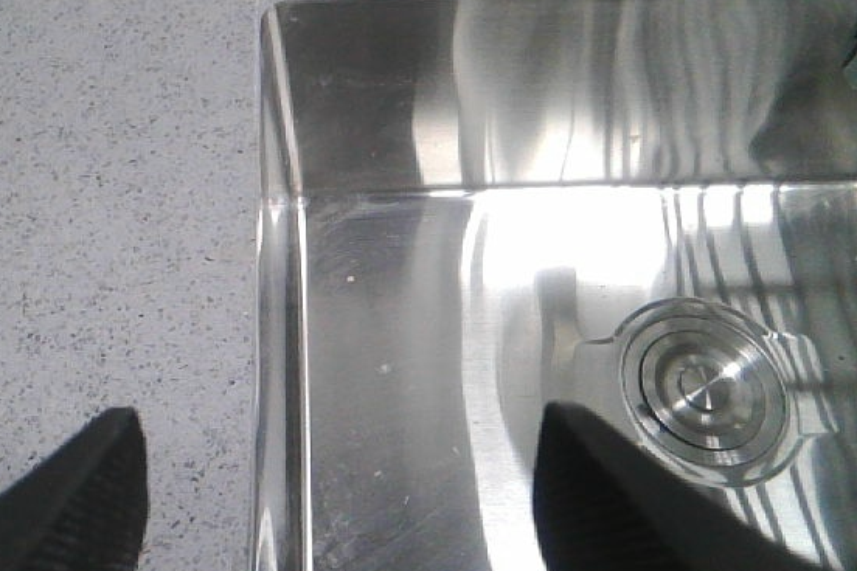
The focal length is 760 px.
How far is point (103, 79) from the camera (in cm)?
38.5
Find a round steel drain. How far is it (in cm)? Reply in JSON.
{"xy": [705, 393], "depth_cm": 53.4}
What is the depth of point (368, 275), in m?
0.554
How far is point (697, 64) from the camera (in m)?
0.478
